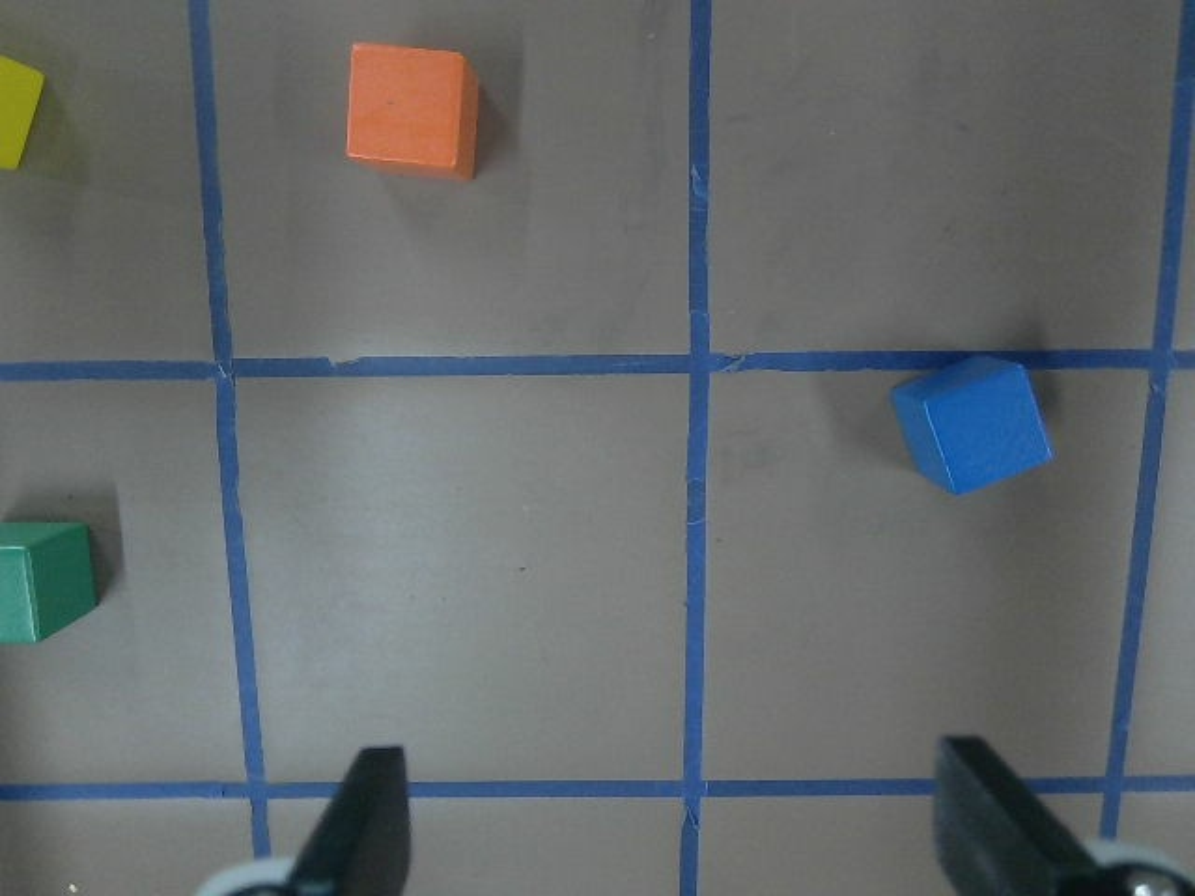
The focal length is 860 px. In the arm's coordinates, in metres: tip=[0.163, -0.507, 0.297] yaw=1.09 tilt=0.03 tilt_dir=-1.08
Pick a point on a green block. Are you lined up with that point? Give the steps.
Green block: at (47, 583)
Going straight down, the gripper lands at: (634, 493)
Gap right in the image ~ -0.292 m
Gap up in the image ~ -0.035 m
Image right, in the arm's axes = (cos(yaw), sin(yaw)) = (cos(1.09), sin(1.09)) = (0.462, 0.887)
Image up, in the arm's axes = (-sin(yaw), cos(yaw)) = (-0.887, 0.462)
Move = gap right * image right + gap up * image up = -0.292 * (0.462, 0.887) + (-0.035) * (-0.887, 0.462) = (-0.104, -0.275) m
New position = tip + move = (0.163, -0.507) + (-0.104, -0.275) = (0.059, -0.782) m
Length of the move = sqrt((-0.104)**2 + (-0.275)**2) = 0.294 m
Lined up (within 0.02 m)? 0.294 >= 0.02, so no
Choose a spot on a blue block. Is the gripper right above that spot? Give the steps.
Blue block: at (968, 419)
Going straight down, the gripper lands at: (634, 493)
Gap right in the image ~ 0.153 m
Gap up in the image ~ 0.042 m
Image right, in the arm's axes = (cos(yaw), sin(yaw)) = (cos(1.09), sin(1.09)) = (0.462, 0.887)
Image up, in the arm's axes = (-sin(yaw), cos(yaw)) = (-0.887, 0.462)
Move = gap right * image right + gap up * image up = 0.153 * (0.462, 0.887) + 0.042 * (-0.887, 0.462) = (0.033, 0.155) m
New position = tip + move = (0.163, -0.507) + (0.033, 0.155) = (0.196, -0.352) m
Length of the move = sqrt(0.033**2 + 0.155**2) = 0.158 m
Lined up (within 0.02 m)? 0.158 >= 0.02, so no
